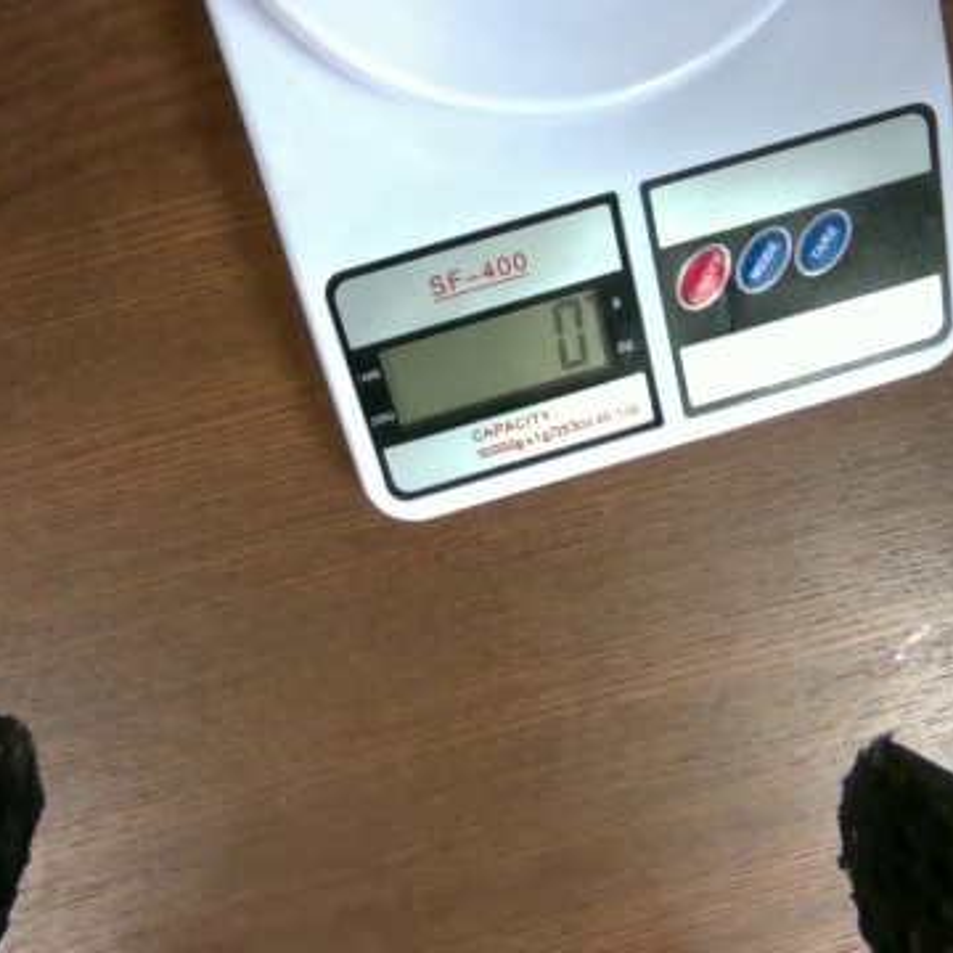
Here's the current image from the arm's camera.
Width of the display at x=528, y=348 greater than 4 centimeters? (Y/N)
N.

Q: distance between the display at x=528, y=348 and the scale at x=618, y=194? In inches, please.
1.5 inches.

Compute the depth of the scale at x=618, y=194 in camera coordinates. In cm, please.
19.1 centimeters.

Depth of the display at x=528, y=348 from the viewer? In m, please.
0.200 meters.

